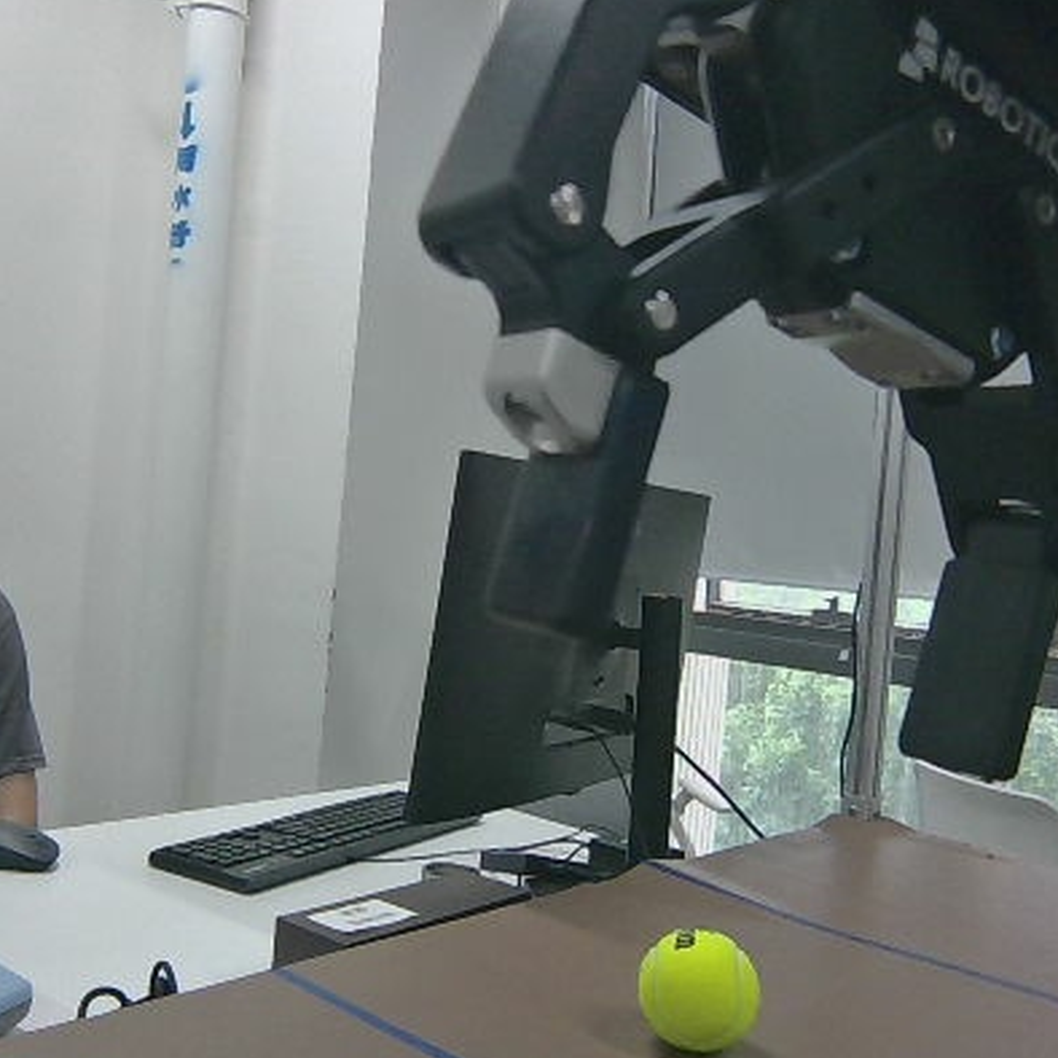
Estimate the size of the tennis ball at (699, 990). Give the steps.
Actual size ≈ 6.4 cm
Opposite edges: (699, 930), (699, 1051)
Apparent size = 1051 - 930 = 121 px
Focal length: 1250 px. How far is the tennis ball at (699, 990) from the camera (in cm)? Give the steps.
Depth = focal length × actual size / apparent size = 1250 × 6.4 / 121 = 66.1 cm
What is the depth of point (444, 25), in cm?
251.5
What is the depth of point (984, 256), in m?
0.202
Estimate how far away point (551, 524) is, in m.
0.183
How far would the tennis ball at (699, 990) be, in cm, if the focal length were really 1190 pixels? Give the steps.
Depth = focal length × actual size / apparent size = 1190 × 6.4 / 121 = 62.9 cm
